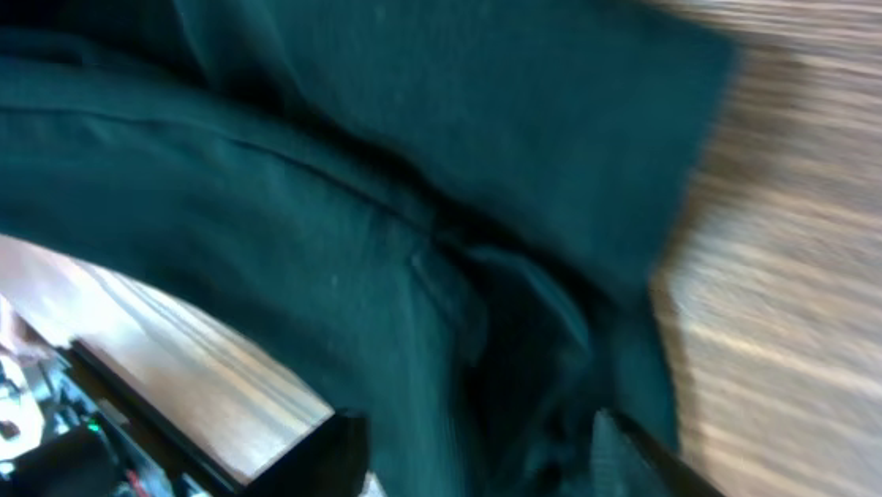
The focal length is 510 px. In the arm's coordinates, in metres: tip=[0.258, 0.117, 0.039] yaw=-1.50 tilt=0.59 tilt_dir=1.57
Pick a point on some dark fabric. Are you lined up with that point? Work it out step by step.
Dark fabric: at (418, 238)
Where the gripper would land: (581, 328)
Offset right in the picture ≈ -0.048 m
Offset up in the picture ≈ 0.015 m
Picture right, in the arm's axes = (cos(yaw), sin(yaw)) = (cos(-1.50), sin(-1.50)) = (0.071, -0.997)
Picture up, in the arm's axes = (-sin(yaw), cos(yaw)) = (0.997, 0.071)
Move = offset right · picture right + offset up · picture up = -0.048 · (0.071, -0.997) + 0.015 · (0.997, 0.071) = (0.012, 0.049) m
Goal = tip + move = (0.258, 0.117) + (0.012, 0.049) = (0.270, 0.166) m
Length of the move = √(0.012² + 0.049²) = 0.050 m
Lined up (within 0.02 m)? 0.050 ≥ 0.02, so no
